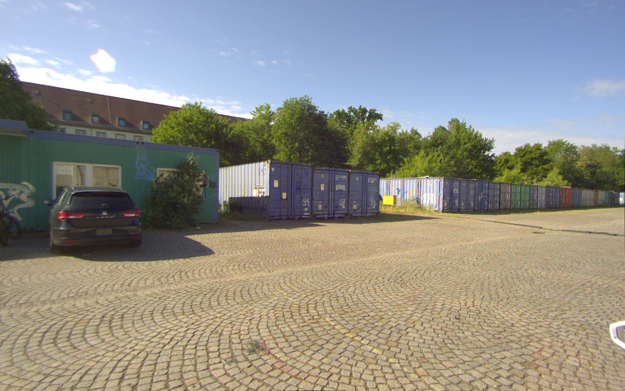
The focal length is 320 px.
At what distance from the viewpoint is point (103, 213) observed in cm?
672

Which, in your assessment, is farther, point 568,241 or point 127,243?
point 568,241

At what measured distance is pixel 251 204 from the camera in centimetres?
1581

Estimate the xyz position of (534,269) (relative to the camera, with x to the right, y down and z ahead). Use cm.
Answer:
(432, 135, 630)

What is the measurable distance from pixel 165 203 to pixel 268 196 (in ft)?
14.9

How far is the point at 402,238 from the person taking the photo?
1025cm

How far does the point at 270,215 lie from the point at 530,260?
1031 centimetres

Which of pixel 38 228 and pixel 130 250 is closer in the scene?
pixel 130 250

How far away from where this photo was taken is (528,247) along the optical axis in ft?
29.6

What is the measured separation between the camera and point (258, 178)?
15.3m

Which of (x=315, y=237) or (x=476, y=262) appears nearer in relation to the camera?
(x=476, y=262)

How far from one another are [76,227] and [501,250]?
9918mm

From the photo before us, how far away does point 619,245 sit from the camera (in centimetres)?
981

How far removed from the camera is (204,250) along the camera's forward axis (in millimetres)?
7457

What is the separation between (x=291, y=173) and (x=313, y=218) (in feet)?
7.66

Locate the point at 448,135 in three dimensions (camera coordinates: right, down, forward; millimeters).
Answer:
(23672, -10703, 56819)

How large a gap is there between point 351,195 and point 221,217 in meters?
7.46

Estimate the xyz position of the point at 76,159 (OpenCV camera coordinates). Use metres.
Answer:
(-7.80, -1.21, 10.47)

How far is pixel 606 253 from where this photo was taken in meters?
8.40

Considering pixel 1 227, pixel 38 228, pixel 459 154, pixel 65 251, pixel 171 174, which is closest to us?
pixel 65 251

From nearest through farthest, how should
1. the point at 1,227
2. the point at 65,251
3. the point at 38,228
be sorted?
the point at 65,251 < the point at 1,227 < the point at 38,228

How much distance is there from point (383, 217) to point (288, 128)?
26.0m

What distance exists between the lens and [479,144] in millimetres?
63426
